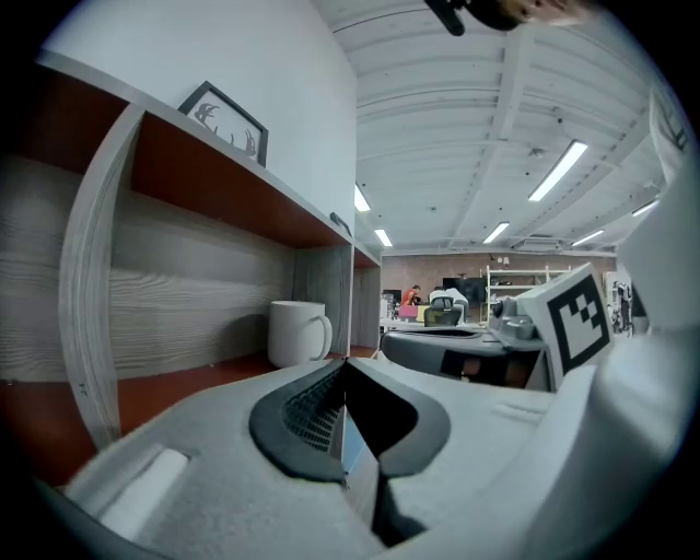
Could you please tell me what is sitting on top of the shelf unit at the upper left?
A framed picture of antlers
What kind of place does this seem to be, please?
It looks like an office or workshop with a white ceiling and strip lights.
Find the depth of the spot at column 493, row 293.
367.2 cm
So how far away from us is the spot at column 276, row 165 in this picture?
28.2 cm
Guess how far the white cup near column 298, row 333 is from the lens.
20.1 cm
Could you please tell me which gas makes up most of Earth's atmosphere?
Nitrogen
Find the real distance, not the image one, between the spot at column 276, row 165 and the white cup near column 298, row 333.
32.0 cm
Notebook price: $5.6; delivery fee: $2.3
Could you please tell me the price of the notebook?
$5.6
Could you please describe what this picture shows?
A fisheye view past a pale gripper shows a wooden shelf unit holding a mug and a framed picture, with a large room behind it.
